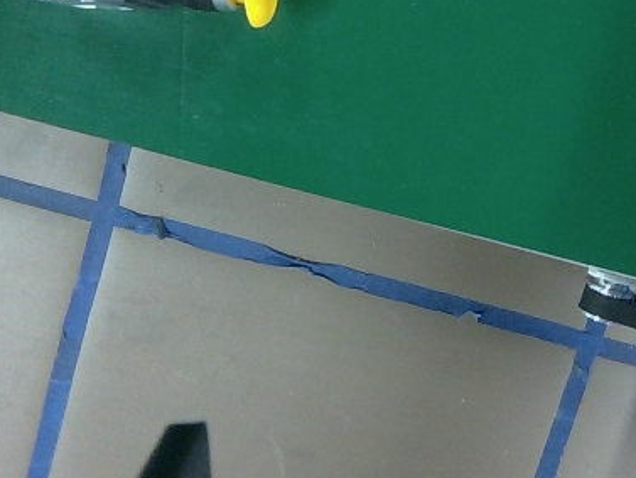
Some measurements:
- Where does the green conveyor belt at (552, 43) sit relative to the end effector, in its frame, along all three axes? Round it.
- 5 cm to the right; 9 cm up; 13 cm forward.
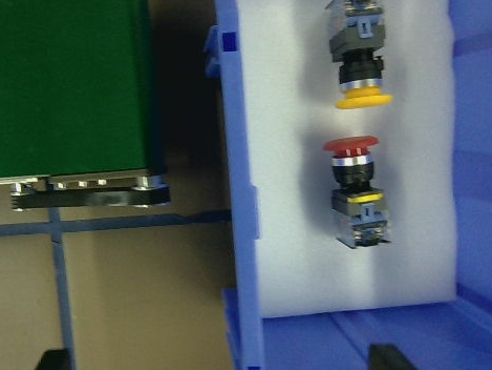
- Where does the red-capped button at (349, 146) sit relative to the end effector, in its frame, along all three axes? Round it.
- 11 cm to the right; 7 cm up; 20 cm forward.
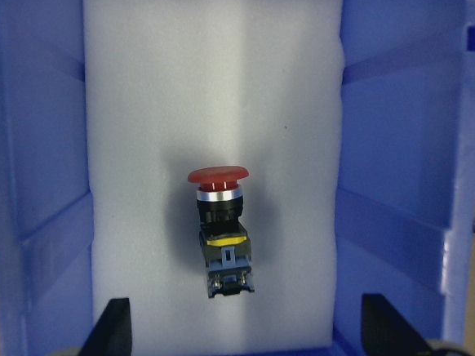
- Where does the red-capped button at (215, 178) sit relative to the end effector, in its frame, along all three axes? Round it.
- 1 cm to the left; 4 cm up; 8 cm forward.
